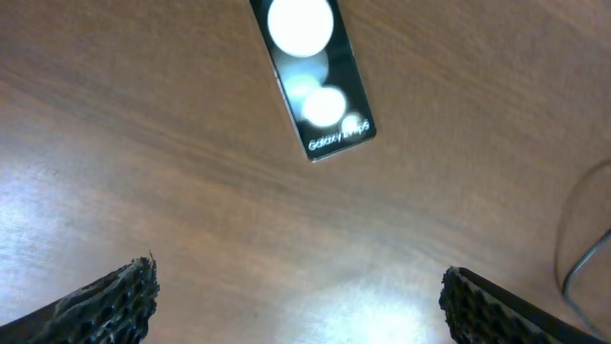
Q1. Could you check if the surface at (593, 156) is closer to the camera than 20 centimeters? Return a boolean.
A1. false

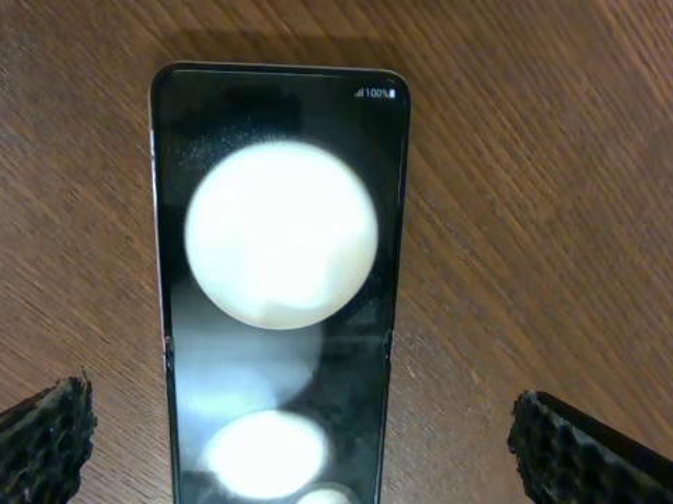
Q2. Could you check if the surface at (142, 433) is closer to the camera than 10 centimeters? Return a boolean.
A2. false

